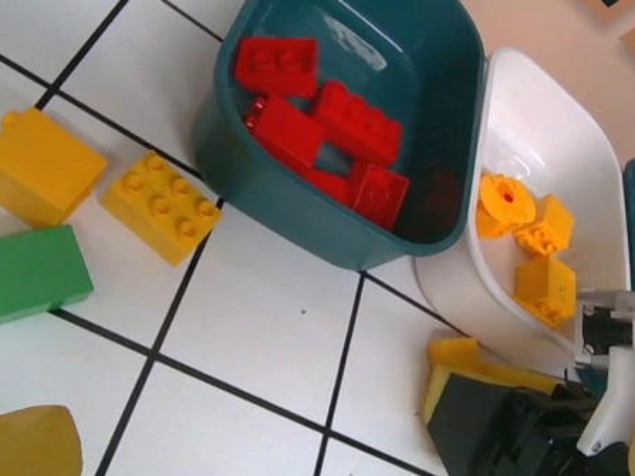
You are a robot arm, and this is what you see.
Tell me how far it is between the surface at (56, 176) and the surface at (181, 259).
(A) 0.068 m (B) 0.111 m (C) 0.042 m (D) 0.026 m
=> (A) 0.068 m
Give me the direct distance from the surface at (159, 137) to the surface at (424, 314).
(A) 0.587 m (B) 0.113 m (C) 0.339 m (D) 0.196 m
=> (D) 0.196 m
Of the surface at (56, 176) and the surface at (181, 259), which has the smaller depth?
(A) the surface at (56, 176) (B) the surface at (181, 259)
=> (A) the surface at (56, 176)
Tell me which of the surface at (424, 314) and the surface at (487, 417) sits nearer to the lens.
(A) the surface at (424, 314) (B) the surface at (487, 417)
=> (B) the surface at (487, 417)
Between the surface at (328, 414) and the surface at (134, 448), what's closest to the camera?
(A) the surface at (328, 414) (B) the surface at (134, 448)
=> (B) the surface at (134, 448)
